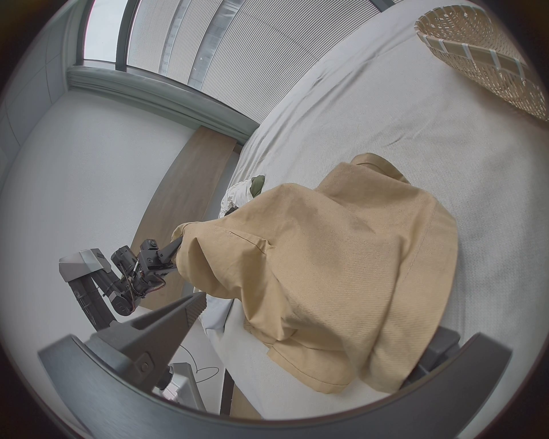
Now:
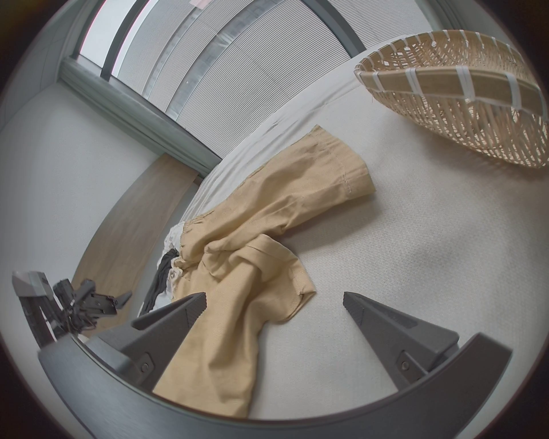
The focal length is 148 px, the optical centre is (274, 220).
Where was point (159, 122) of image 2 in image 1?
[191, 97]
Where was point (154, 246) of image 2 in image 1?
[206, 213]
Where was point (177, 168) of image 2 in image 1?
[215, 138]
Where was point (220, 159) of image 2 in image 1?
[258, 123]
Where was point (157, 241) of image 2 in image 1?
[208, 207]
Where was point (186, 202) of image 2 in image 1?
[229, 170]
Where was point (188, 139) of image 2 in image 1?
[223, 108]
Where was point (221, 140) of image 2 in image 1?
[256, 104]
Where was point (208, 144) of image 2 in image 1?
[243, 110]
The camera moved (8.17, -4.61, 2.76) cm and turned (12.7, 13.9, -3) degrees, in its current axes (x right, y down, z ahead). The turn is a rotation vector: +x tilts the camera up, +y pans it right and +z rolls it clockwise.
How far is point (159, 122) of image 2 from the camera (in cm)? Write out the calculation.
Same point in image 1: (191, 97)
Lens distortion: too large to triangulate
Depth: about 86.6 cm
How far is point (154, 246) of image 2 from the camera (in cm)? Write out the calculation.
Same point in image 1: (206, 213)
Lens distortion: too large to triangulate
Depth: about 80.7 cm
